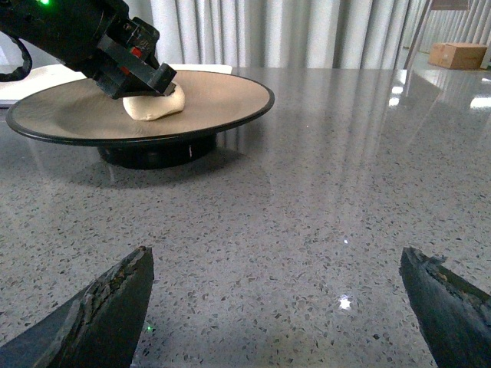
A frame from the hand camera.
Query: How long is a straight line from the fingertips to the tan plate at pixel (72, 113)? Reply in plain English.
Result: The tan plate lies roughly 26.2 centimetres from the fingertips.
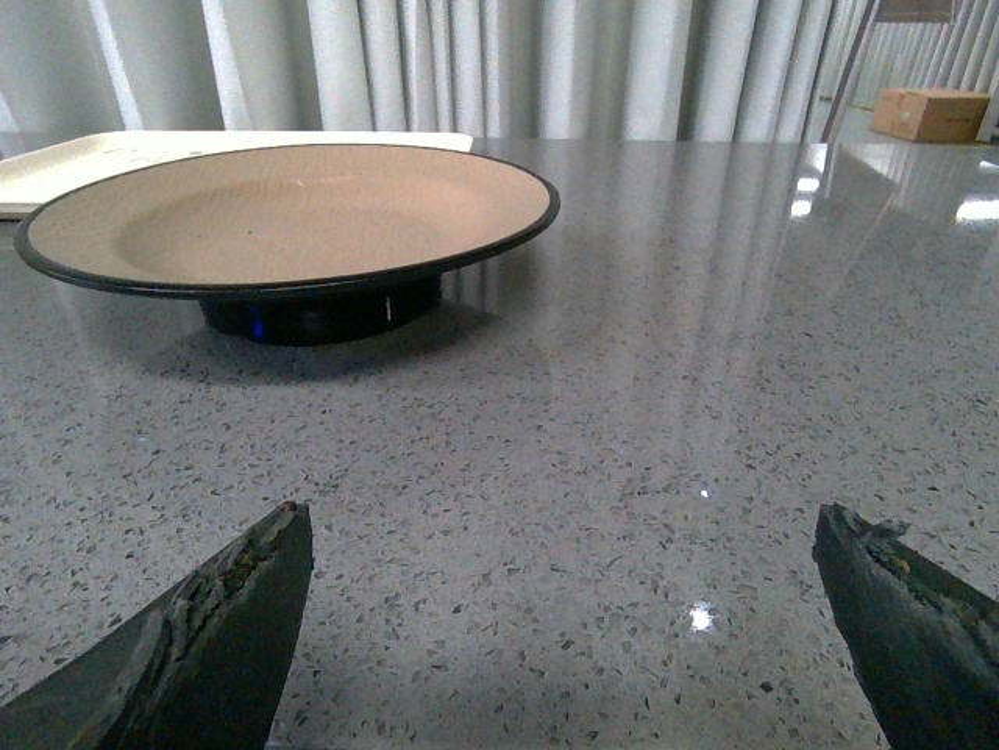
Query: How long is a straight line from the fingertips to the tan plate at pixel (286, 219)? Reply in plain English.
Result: The tan plate at pixel (286, 219) lies roughly 28.0 centimetres from the fingertips.
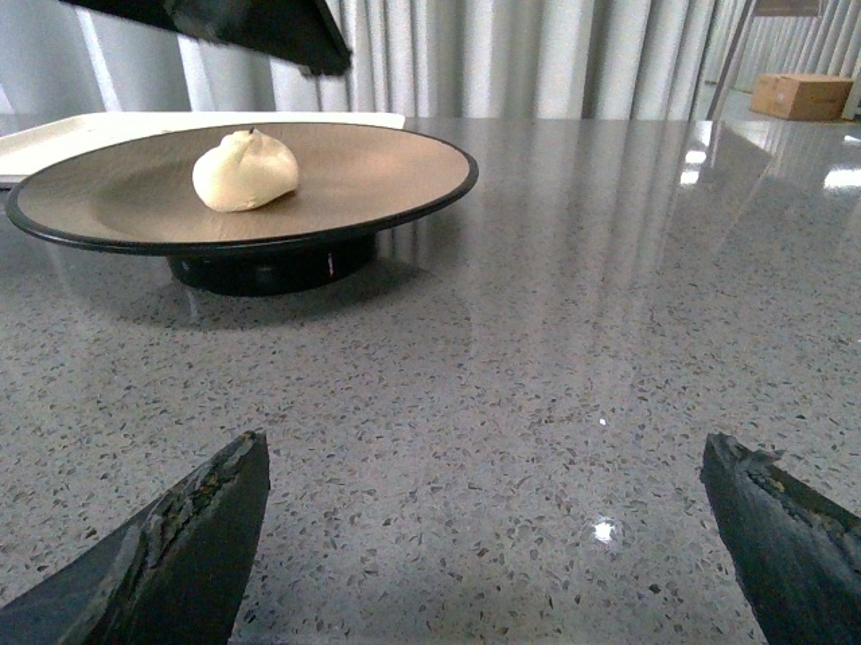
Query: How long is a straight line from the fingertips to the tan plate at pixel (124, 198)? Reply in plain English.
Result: The tan plate lies roughly 26.4 centimetres from the fingertips.
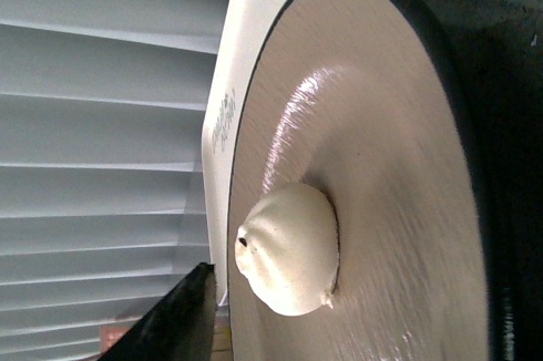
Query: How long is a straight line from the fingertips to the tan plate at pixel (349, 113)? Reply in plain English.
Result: The tan plate lies roughly 7.9 centimetres from the fingertips.
